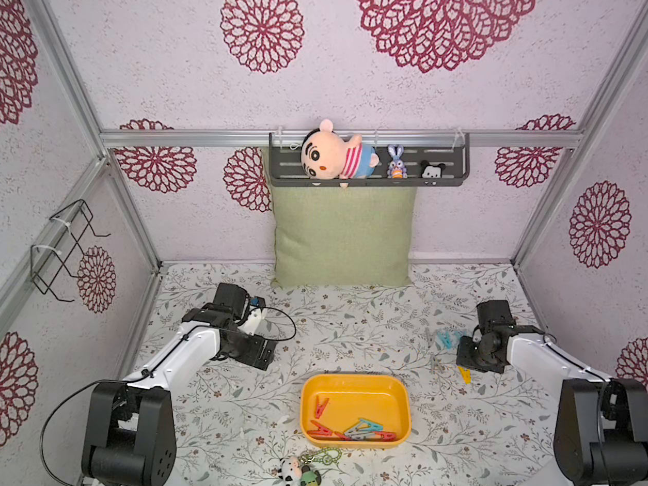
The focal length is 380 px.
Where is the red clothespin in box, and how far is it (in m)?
(319, 408), 0.919 m
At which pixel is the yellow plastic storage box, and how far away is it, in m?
(384, 399), 0.935 m
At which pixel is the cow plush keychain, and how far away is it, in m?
(289, 470), 0.815 m
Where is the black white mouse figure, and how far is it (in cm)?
(428, 171), 93.6 cm
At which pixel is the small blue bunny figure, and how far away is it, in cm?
(397, 170), 91.7 cm
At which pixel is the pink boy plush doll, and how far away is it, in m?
(326, 155), 0.857 m
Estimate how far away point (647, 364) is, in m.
0.804
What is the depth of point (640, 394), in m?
0.475
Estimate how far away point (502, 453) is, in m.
0.861
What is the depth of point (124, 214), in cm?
109.8
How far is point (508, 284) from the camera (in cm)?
118.5
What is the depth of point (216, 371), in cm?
99.4
